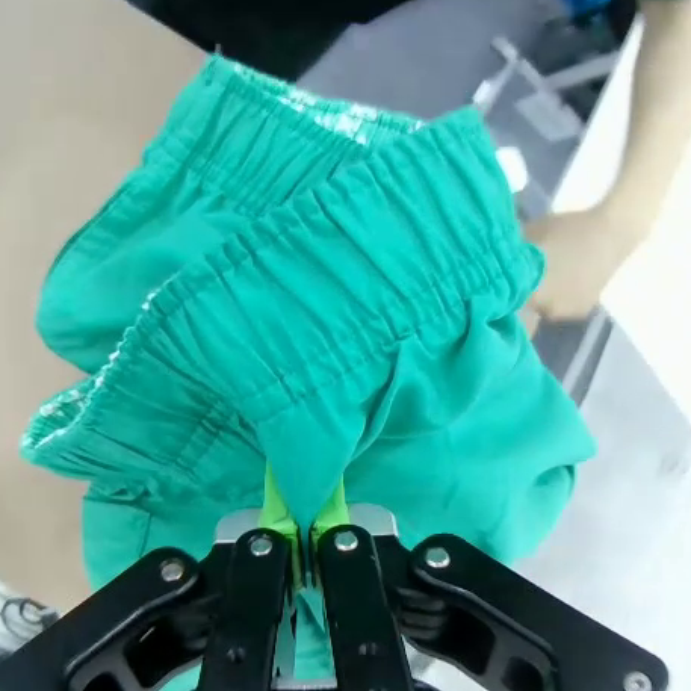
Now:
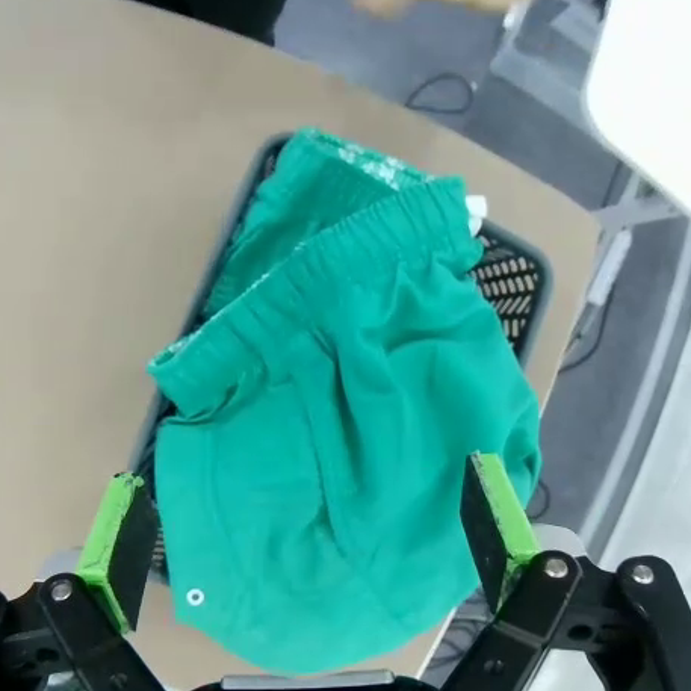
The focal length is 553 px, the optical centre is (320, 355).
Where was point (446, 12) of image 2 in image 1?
[422, 75]
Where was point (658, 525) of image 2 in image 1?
[536, 564]
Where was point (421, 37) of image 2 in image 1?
[394, 94]
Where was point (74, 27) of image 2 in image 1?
[160, 70]
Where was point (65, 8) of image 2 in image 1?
[154, 47]
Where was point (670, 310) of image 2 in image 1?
[570, 376]
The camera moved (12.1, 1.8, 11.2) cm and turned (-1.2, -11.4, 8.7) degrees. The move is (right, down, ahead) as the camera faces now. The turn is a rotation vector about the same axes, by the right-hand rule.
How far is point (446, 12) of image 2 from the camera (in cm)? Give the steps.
Match in image 1: (422, 75)
Lens distortion: too large to triangulate
Estimated depth ≈ 139.9 cm
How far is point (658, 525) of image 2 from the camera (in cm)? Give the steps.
Match in image 1: (536, 564)
Lens distortion: too large to triangulate
Estimated depth ≈ 131.8 cm
